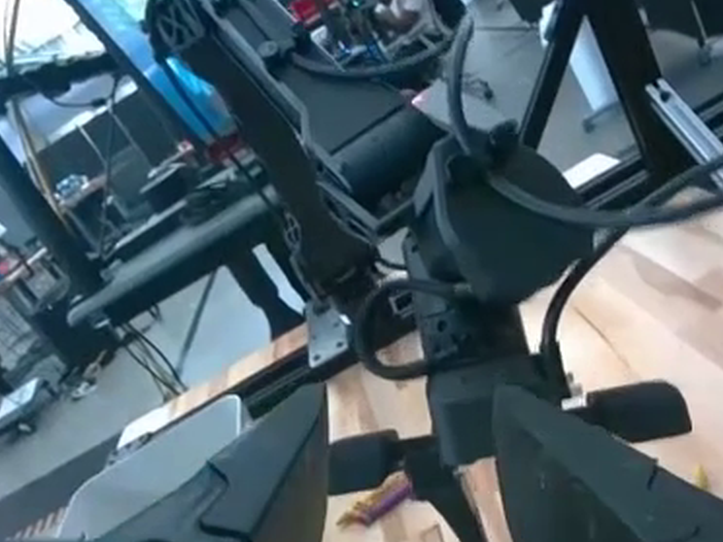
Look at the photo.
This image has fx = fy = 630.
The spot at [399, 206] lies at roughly 13.0 inches from the camera.
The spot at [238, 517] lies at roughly 2.4 inches from the camera.
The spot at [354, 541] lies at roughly 18.3 inches from the camera.
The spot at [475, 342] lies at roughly 12.3 inches from the camera.
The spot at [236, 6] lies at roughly 16.9 inches from the camera.
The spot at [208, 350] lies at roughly 137.9 inches from the camera.
